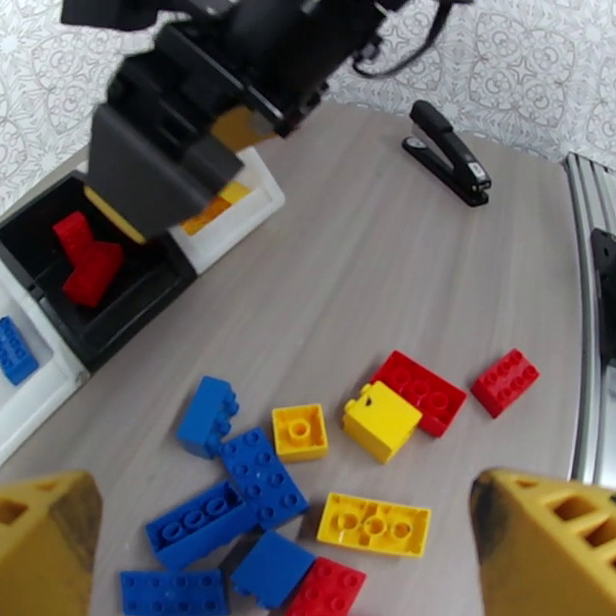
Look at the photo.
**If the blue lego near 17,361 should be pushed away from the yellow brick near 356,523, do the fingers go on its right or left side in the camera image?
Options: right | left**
right

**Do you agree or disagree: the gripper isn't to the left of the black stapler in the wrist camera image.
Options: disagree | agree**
disagree

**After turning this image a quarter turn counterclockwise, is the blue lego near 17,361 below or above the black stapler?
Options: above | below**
below

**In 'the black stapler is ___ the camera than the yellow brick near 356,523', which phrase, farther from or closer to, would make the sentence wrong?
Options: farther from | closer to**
closer to

